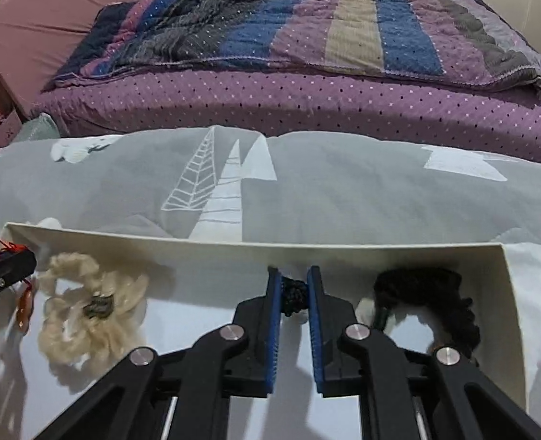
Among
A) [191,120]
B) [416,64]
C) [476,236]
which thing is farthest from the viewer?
[191,120]

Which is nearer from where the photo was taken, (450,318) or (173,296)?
(450,318)

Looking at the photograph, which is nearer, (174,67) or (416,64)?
(416,64)

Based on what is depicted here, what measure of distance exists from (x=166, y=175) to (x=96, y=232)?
0.077 meters

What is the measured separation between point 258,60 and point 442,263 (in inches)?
30.87

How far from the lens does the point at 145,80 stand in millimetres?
848

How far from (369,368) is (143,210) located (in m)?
0.179

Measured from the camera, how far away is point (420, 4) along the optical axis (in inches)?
35.36

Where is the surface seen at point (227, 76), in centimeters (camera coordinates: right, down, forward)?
(-13.1, -41.1, 77.3)

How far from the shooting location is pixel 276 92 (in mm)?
725

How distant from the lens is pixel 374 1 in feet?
3.085

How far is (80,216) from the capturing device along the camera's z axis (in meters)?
0.201

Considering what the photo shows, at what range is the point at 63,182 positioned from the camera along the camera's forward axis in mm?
222

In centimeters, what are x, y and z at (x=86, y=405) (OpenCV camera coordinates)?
(-4.1, 4.1, 4.5)

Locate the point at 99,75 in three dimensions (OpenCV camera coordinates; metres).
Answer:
(-0.678, -0.543, 0.909)

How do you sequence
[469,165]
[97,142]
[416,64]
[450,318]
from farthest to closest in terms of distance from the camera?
[416,64], [97,142], [469,165], [450,318]

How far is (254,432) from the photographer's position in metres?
0.115

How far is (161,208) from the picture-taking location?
194 mm

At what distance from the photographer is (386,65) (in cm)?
65.4

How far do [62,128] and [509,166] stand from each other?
1357mm

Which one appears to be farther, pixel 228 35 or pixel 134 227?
pixel 228 35

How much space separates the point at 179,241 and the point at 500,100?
2.870 ft

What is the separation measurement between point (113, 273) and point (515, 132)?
0.882 metres
